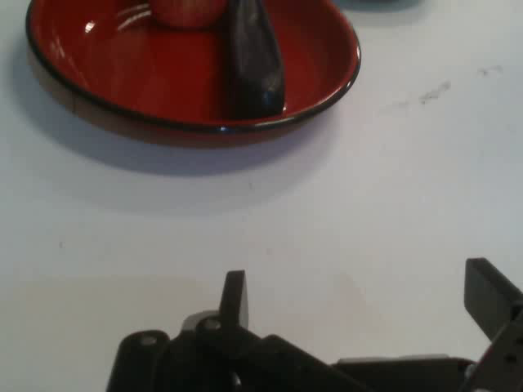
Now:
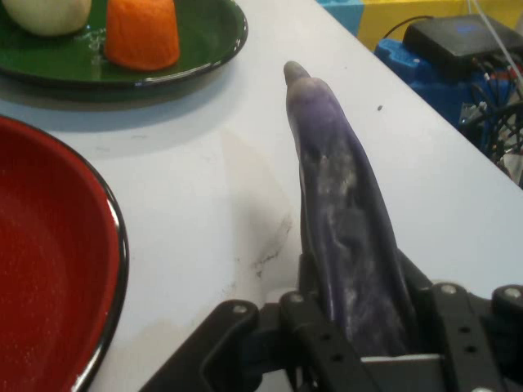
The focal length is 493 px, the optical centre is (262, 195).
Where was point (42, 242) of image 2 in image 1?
[303, 51]
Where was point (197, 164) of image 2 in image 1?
[392, 41]
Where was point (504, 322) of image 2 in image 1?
out of view
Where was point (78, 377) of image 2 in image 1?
[335, 90]
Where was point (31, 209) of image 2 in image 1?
[298, 34]
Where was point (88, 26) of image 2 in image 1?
out of view
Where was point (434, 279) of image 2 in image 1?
out of view
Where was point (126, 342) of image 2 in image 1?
[342, 107]
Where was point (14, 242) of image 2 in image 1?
[288, 48]
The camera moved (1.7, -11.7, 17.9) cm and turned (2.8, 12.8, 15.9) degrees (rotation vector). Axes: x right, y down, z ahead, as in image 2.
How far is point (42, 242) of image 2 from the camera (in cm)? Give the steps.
In image 1: (303, 51)
Lens distortion: small
Without the rotation = (303, 51) rotated by (-2.8, -12.8, -15.9) degrees = (156, 84)
Parallax in y = 84 - 242 = -158 px
Pixels from centre = 84 - 195 = -111 px
Depth = (focal length · move down - pixels from centre · move ahead) / parallax = (493 · (-11.7) - (-111) · 17.9) / (-158) = (-5768.1 - (-1986.9)) / (-158) = -3781.2 / (-158) = 23.9 cm
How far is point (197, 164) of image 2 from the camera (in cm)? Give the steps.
In image 1: (392, 41)
Lens distortion: small
Without the rotation = (392, 41) rotated by (-2.8, -12.8, -15.9) degrees = (238, 57)
Parallax in y = 57 - 164 = -107 px
Pixels from centre = 57 - 195 = -138 px
Depth = (focal length · move down - pixels from centre · move ahead) / parallax = (493 · (-11.7) - (-138) · 17.9) / (-107) = (-5768.1 - (-2470.2)) / (-107) = -3297.9 / (-107) = 30.8 cm
